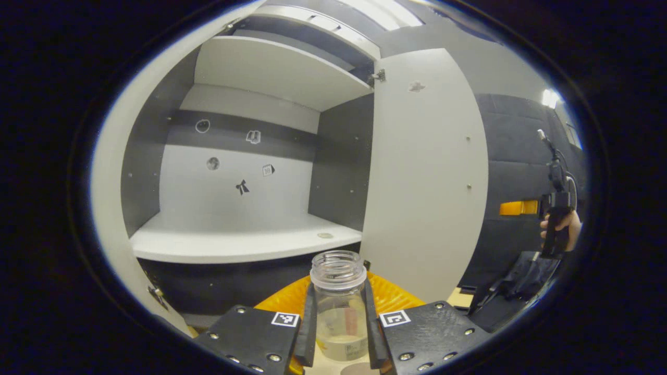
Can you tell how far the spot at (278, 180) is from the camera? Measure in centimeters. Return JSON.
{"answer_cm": 52}
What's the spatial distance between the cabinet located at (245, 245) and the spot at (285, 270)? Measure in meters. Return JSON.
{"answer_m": 0.31}
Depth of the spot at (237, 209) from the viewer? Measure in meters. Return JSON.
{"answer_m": 0.44}
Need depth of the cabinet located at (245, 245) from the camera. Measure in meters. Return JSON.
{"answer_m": 0.24}
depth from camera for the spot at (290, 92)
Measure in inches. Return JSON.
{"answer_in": 17}
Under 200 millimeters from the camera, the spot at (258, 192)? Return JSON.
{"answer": false}
